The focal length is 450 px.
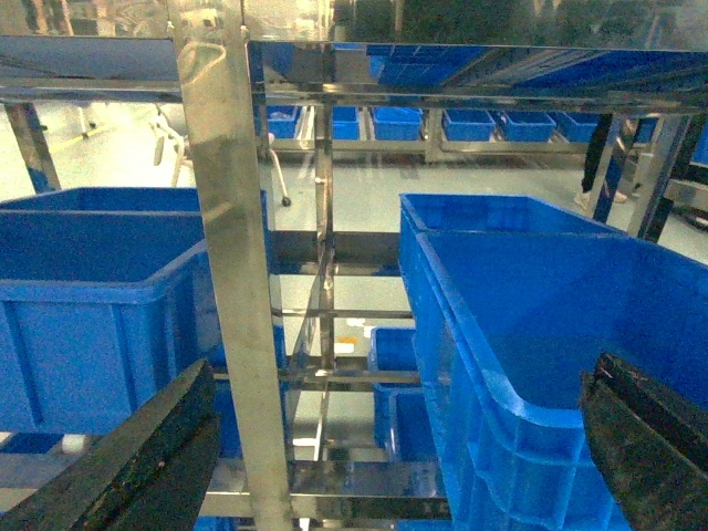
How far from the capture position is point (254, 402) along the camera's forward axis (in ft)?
1.16

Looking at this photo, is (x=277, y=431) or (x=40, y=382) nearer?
(x=277, y=431)

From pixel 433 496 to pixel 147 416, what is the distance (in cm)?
39.7

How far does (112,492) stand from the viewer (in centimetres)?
7.1

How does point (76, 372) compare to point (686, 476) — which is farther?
point (76, 372)

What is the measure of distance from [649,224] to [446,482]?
2.993 ft

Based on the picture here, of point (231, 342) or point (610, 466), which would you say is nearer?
point (610, 466)

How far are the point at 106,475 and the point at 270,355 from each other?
0.26 meters

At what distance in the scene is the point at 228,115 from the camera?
0.810ft

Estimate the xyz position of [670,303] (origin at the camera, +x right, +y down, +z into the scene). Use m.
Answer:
(0.397, 0.036, 0.573)

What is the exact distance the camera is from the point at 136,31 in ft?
0.74

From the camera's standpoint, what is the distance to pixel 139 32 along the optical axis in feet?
0.74

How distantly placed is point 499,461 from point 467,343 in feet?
0.29

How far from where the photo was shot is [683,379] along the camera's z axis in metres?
0.55

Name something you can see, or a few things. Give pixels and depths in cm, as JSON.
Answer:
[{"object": "steel post", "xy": [232, 277], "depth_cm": 29.6}]

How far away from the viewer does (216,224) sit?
11.00 inches

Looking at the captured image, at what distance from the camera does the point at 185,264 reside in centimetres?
47.5

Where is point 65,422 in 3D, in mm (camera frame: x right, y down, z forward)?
(-307, 151, 460)
